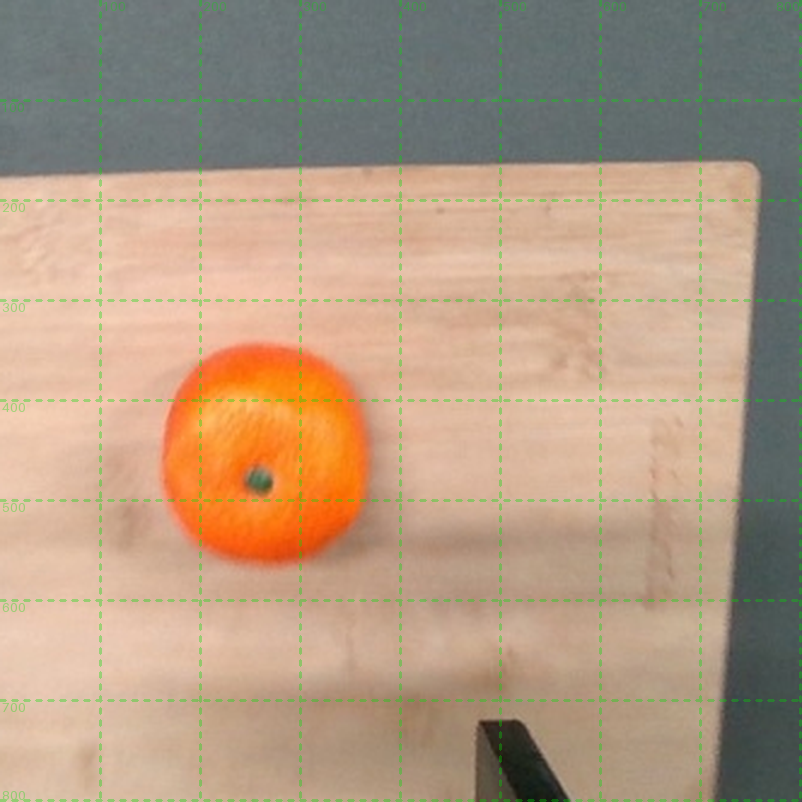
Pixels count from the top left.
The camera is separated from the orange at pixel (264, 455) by 268 millimeters.
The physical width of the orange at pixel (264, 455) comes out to 62 millimeters.
